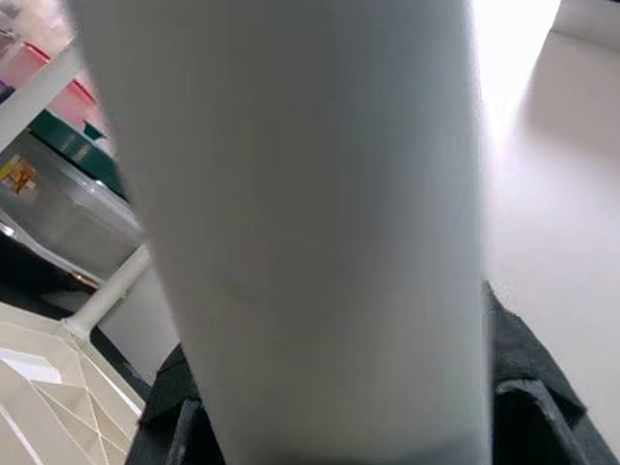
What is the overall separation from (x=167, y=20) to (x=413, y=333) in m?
0.042

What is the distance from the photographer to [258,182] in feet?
0.147

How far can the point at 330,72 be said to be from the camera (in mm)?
41

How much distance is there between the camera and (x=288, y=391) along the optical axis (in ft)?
0.179

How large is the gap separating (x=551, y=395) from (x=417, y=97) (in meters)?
0.050

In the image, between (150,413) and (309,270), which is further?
(150,413)

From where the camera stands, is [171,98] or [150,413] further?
[150,413]

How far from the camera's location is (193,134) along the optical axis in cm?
4.7

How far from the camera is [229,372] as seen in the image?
0.187 ft

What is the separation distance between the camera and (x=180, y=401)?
0.070m

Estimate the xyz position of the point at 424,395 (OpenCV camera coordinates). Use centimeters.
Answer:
(1.4, 2.0, 5.5)

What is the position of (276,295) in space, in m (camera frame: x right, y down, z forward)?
(-0.004, 0.007, 0.049)

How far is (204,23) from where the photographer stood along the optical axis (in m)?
0.040

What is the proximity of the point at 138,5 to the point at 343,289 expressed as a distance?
41mm

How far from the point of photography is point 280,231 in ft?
0.152

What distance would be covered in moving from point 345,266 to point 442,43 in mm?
23

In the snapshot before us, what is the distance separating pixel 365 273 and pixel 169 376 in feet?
0.154

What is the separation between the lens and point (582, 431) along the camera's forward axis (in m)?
0.063

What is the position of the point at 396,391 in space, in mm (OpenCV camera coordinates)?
(10, 19, 54)
